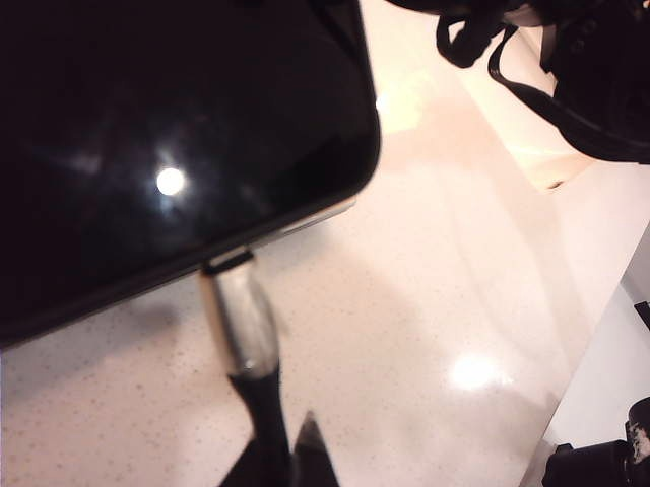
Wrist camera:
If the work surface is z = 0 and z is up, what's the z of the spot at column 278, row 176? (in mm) 144
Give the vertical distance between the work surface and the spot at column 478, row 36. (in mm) 148
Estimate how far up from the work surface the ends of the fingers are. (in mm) 103
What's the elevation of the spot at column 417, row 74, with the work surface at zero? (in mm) 0
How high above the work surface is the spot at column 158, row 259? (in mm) 142
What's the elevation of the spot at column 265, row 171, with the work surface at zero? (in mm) 144
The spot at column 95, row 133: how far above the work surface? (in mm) 147
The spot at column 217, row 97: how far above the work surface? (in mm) 149
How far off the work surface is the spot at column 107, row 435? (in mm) 0
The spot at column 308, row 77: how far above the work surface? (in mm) 150
